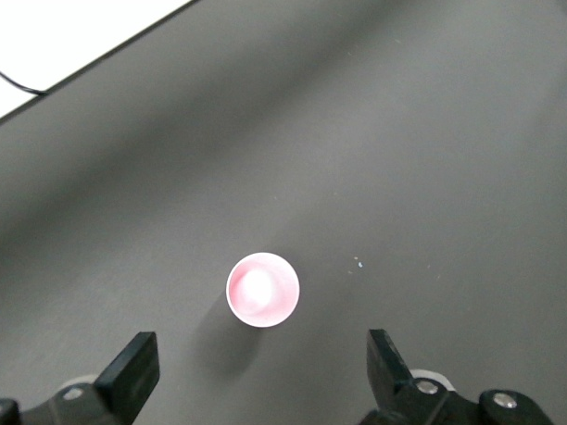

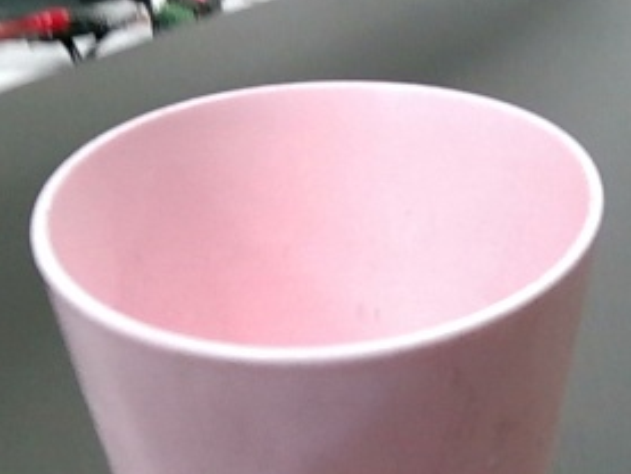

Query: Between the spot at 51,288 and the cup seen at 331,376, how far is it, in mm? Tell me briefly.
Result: I'd say 33 mm.
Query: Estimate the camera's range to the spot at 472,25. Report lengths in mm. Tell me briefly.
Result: The spot at 472,25 sits about 639 mm away.
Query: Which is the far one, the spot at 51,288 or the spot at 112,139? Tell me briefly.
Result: That would be the spot at 112,139.
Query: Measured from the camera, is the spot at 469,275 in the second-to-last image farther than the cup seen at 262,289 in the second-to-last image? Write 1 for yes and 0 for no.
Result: 1
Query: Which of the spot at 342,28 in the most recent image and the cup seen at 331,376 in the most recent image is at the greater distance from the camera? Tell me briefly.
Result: I'd go with the spot at 342,28 in the most recent image.
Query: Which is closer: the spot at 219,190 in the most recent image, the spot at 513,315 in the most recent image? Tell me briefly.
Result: The spot at 513,315 in the most recent image, I think.
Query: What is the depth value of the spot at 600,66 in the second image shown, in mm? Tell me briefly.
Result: It's about 546 mm away.
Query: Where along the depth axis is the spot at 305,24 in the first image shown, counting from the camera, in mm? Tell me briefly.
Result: It's roughly 578 mm from the lens.
